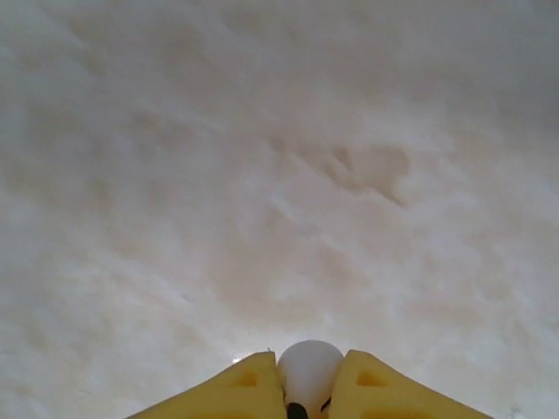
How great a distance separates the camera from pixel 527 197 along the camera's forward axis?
0.667 feet

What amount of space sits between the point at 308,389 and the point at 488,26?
0.638 feet

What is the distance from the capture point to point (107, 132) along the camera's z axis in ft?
1.03

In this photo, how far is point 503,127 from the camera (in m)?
0.21

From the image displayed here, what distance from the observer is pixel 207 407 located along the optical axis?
7.3 cm

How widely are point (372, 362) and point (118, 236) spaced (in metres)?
0.25

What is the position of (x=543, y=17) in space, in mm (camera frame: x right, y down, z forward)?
(114, -83, 201)

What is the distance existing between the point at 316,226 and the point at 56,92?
21.2 centimetres

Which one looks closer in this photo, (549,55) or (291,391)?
(291,391)

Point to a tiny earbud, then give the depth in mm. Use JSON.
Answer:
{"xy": [309, 373], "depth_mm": 82}

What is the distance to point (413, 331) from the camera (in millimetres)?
224

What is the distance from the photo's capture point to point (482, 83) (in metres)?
0.21

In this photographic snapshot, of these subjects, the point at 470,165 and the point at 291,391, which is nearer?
the point at 291,391

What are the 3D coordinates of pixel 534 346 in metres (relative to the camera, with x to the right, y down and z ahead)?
(0.108, 0.058, 0.201)

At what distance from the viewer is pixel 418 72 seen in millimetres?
226

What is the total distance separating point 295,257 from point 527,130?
12.5 cm

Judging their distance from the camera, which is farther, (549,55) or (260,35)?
(260,35)

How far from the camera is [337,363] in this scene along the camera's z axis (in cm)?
8.6
